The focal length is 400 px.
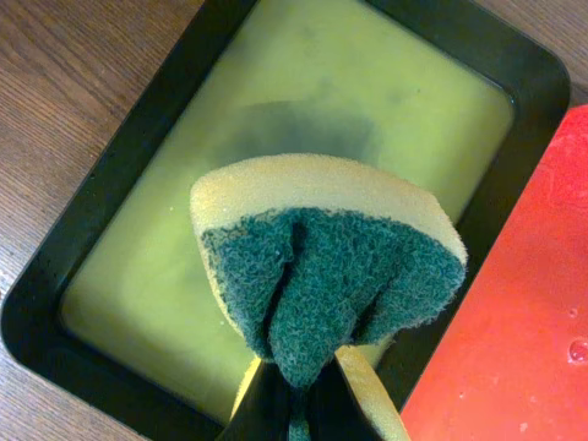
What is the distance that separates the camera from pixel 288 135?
236 mm

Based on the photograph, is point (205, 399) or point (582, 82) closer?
point (205, 399)

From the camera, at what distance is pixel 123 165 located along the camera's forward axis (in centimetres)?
20.7

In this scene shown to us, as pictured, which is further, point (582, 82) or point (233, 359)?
point (582, 82)

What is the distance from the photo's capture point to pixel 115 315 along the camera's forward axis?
22.4 cm

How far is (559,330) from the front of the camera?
0.779 ft

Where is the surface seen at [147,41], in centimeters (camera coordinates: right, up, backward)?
(-8.6, 10.5, -23.4)

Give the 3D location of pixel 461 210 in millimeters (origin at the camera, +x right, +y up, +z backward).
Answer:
(102, 6, -238)

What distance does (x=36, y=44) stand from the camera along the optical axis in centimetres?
23.1

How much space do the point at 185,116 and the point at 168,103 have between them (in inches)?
0.72

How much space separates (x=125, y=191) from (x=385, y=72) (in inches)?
6.62

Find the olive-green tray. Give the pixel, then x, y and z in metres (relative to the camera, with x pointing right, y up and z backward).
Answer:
(278, 110), at (-0.009, 0.065, -0.237)

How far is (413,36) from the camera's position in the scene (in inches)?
9.62

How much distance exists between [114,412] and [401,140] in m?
0.213

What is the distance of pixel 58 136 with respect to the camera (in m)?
0.228

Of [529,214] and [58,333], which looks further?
[529,214]

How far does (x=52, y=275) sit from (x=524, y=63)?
0.914 ft

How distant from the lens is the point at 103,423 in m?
0.222
